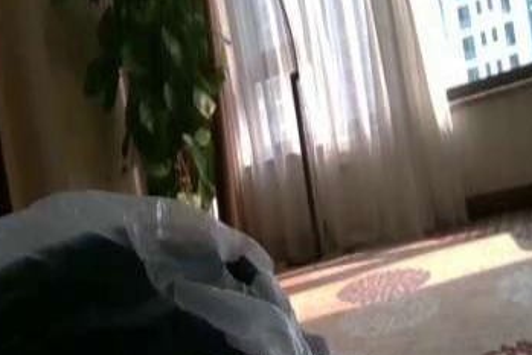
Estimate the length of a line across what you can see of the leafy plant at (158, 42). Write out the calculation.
True span: about 59.8 cm
Edges: (89, 67), (207, 26)
Span in the image = sqrt((207 - 89)^2 + (67 - 26)^2) = 125 px
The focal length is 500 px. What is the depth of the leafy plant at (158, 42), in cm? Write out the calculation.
Distance = focal length * true span / span in the image = 500 * 59.8 / 125 = 239.2 cm
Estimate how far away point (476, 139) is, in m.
2.48
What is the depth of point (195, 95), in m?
2.37
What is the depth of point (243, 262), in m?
0.23
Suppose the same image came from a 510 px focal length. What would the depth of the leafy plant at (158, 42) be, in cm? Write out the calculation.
Distance = focal length * true span / span in the image = 510 * 59.8 / 125 = 244.0 cm
